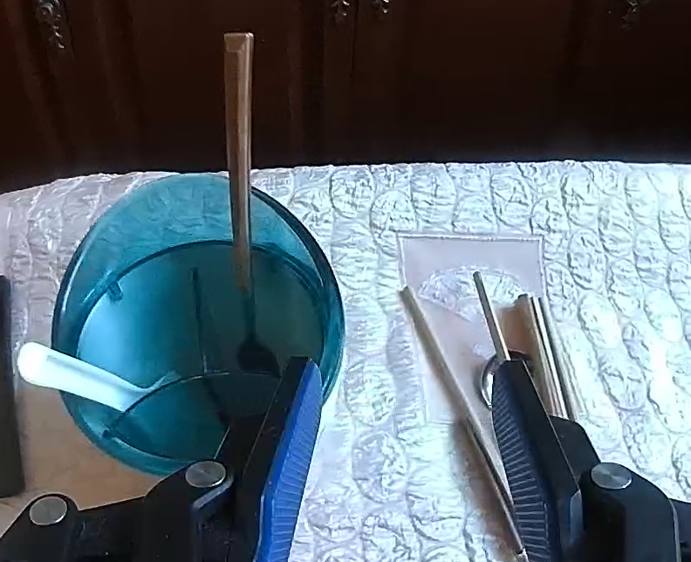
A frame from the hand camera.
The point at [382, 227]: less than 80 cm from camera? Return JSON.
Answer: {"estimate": true}
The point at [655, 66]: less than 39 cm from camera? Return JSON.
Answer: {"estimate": false}
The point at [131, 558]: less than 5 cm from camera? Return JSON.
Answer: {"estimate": false}
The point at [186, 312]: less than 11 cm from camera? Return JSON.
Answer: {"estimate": false}
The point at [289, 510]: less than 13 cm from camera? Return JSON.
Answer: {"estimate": true}
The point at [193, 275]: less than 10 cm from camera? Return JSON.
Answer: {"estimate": false}
